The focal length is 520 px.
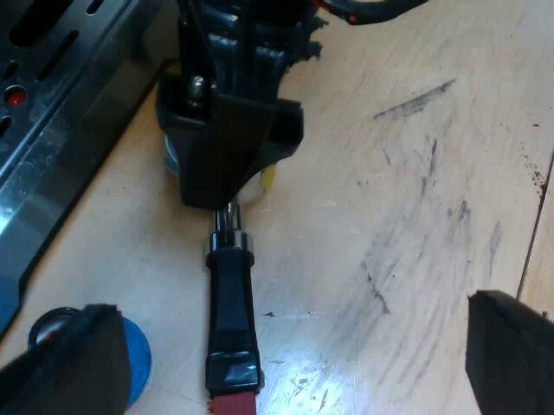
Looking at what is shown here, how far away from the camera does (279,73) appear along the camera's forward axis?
0.586ft

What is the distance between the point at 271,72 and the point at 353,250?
5.88 inches

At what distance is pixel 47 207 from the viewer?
0.847 feet

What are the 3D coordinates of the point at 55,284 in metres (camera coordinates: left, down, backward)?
(0.120, 0.034, -0.279)

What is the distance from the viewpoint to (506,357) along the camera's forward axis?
10.2 cm

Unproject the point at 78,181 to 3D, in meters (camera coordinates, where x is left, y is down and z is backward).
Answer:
(0.107, -0.021, -0.275)

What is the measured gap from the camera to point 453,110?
351mm

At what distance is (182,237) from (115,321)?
18.6 cm

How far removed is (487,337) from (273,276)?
0.619ft

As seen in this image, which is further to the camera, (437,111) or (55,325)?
(437,111)

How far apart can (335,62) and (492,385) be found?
11.36 inches

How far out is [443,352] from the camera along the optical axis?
0.283m

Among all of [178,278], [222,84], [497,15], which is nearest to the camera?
[222,84]

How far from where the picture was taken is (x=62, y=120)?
0.260 m

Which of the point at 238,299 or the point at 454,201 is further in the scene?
the point at 454,201

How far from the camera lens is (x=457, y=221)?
1.037 ft

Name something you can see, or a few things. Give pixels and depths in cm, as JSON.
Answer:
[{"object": "wooden table", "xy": [398, 172], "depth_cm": 32.7}]

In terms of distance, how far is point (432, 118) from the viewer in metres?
0.347
